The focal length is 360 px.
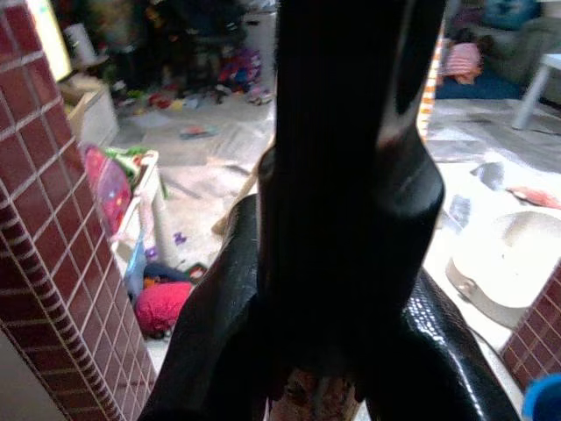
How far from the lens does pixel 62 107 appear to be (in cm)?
42.2

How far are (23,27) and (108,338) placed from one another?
1.334 ft

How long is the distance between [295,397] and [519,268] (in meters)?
1.233

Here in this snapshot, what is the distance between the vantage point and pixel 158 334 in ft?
3.089

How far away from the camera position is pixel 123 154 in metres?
0.939

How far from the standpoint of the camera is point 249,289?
63 mm

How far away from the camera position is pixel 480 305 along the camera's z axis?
39.59 inches

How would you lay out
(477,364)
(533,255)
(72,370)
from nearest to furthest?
1. (477,364)
2. (72,370)
3. (533,255)

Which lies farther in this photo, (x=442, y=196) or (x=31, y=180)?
(x=31, y=180)

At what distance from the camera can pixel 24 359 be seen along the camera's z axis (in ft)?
1.325

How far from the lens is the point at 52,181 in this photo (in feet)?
1.261

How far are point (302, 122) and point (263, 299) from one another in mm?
31

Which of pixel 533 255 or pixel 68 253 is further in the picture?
pixel 533 255

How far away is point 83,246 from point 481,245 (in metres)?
1.141

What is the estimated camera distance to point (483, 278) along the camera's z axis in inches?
40.64

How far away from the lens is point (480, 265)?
1077mm

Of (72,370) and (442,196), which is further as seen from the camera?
(72,370)

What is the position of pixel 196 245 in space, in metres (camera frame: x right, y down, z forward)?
(-0.296, 0.125, 1.238)

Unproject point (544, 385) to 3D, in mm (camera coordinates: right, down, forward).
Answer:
(469, 314, 631)

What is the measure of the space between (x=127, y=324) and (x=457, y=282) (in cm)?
91.6

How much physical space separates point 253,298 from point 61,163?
1.419 ft

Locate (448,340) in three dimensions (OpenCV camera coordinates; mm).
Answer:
(28, 22, 59)

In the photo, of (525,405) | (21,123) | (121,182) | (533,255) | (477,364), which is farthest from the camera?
(533,255)
